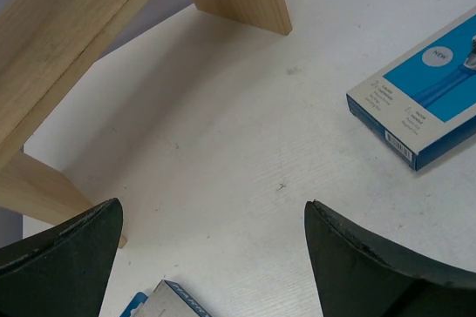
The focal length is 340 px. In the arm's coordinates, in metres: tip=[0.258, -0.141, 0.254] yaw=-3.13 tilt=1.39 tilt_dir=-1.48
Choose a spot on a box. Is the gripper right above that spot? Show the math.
Box: at (443, 91)
Where the gripper would land: (307, 288)
Gap right in the image ≈ 0.161 m
Gap up in the image ≈ 0.178 m
Image right, in the arm's axes = (cos(yaw), sin(yaw)) = (cos(-3.13), sin(-3.13)) = (-1.000, -0.012)
Image up, in the arm's axes = (-sin(yaw), cos(yaw)) = (0.012, -1.000)
Move = gap right × image right + gap up × image up = 0.161 × (-1.000, -0.012) + 0.178 × (0.012, -1.000) = (-0.159, -0.180) m
Target = tip + move = (0.258, -0.141) + (-0.159, -0.180) = (0.099, -0.321) m
Length of the move = √((-0.159)² + (-0.180)²) = 0.240 m
Lined up (within 0.02 m)? 0.240 ≥ 0.02, so no
